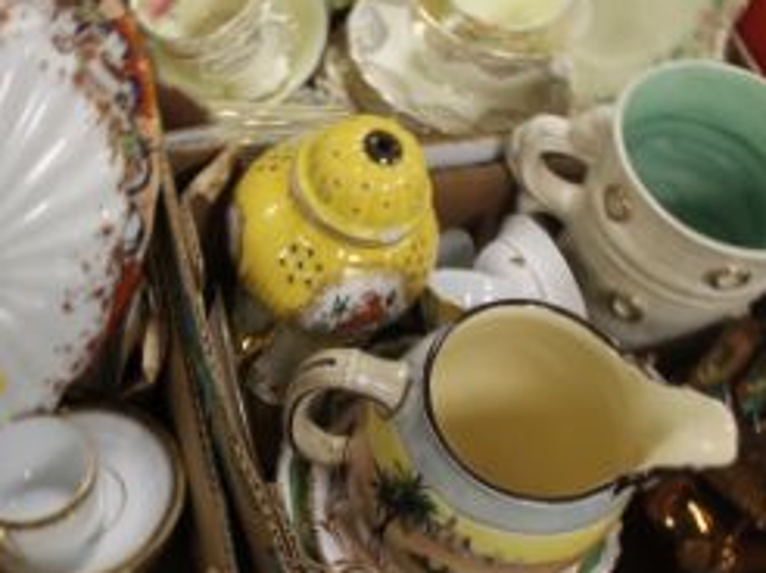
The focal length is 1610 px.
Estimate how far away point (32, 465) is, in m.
0.817
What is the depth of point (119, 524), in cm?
83.2
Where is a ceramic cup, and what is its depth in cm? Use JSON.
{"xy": [686, 197], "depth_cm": 88.9}
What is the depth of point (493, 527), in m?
0.693
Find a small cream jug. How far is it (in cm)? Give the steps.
Pixel: (505, 434)
Edge pixels: (288, 431), (736, 437)
Span in the image = √((736 - 288)² + (437 - 431)²) = 448 px
Physical span ≈ 20.2 cm
Depth = focal length × physical span / span in the image = 1610 × 20.2 / 448 = 72.6 cm
